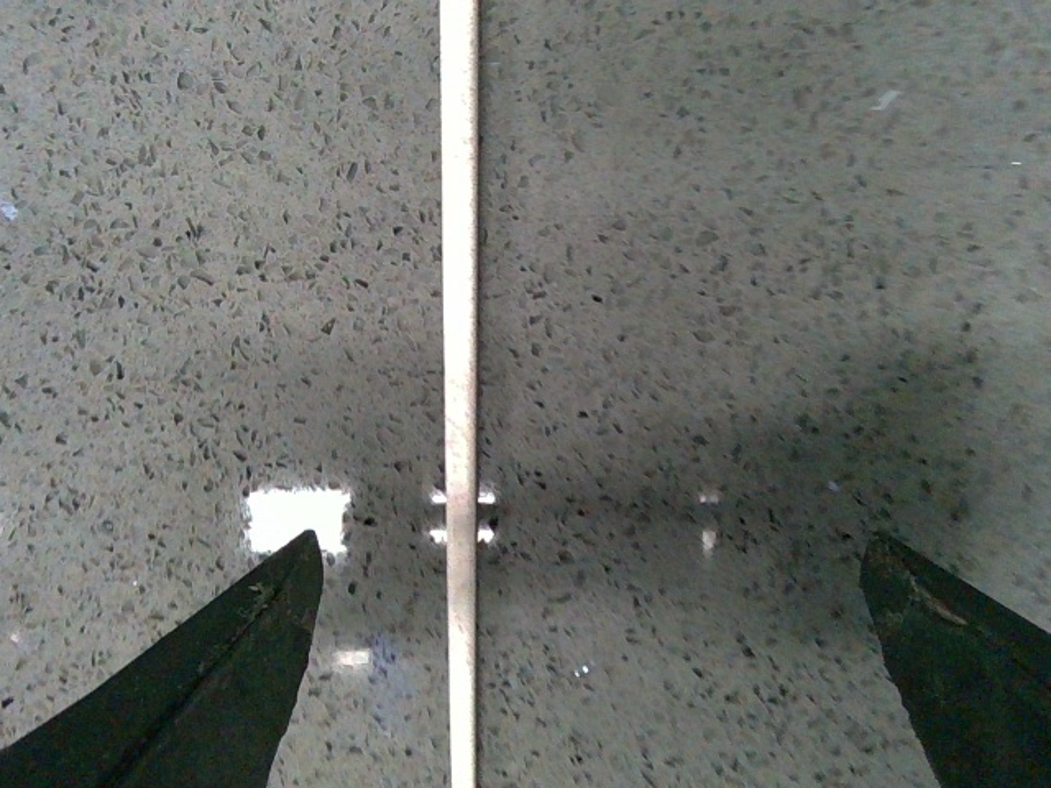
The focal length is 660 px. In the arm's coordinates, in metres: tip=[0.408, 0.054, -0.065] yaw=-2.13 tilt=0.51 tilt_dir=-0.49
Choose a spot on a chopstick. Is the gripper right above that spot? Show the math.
Chopstick: pixel (458, 329)
Going straight down, the gripper lands at: (569, 507)
Offset right in the picture ≈ -0.022 m
Offset up in the picture ≈ 0.036 m
Picture right, in the arm's axes = (cos(yaw), sin(yaw)) = (cos(-2.13), sin(-2.13)) = (-0.531, -0.848)
Picture up, in the arm's axes = (-sin(yaw), cos(yaw)) = (0.848, -0.531)
Move = offset right * picture right + offset up * picture up = -0.022 * (-0.531, -0.848) + 0.036 * (0.848, -0.531) = (0.042, 0.000) m
Goal = tip + move = (0.408, 0.054) + (0.042, 0.000) = (0.450, 0.054) m
Distance to move = sqrt(0.042^2 + 0.000^2) = 0.042 m
Lined up (within 0.02 m)? 0.042 >= 0.02, so no
